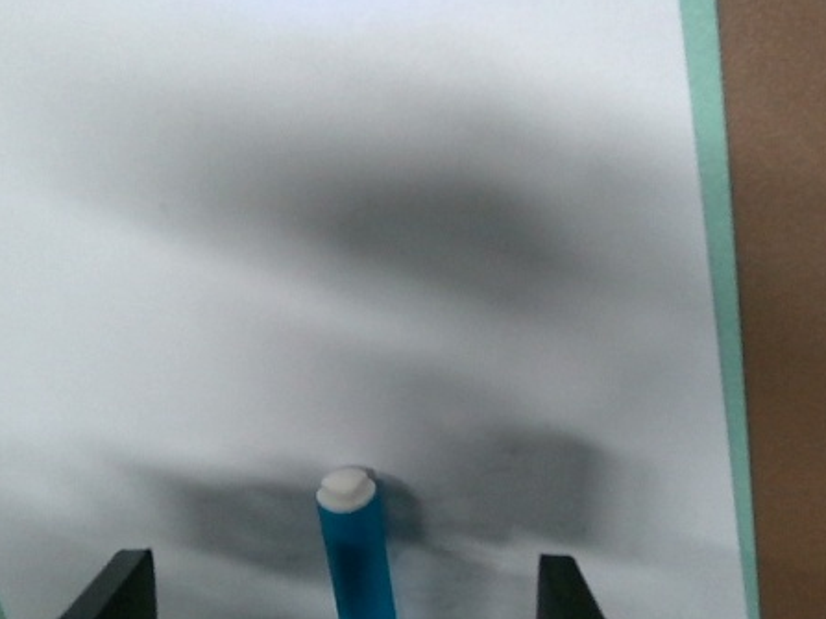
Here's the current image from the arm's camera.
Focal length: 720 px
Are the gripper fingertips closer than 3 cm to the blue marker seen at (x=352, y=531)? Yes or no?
yes

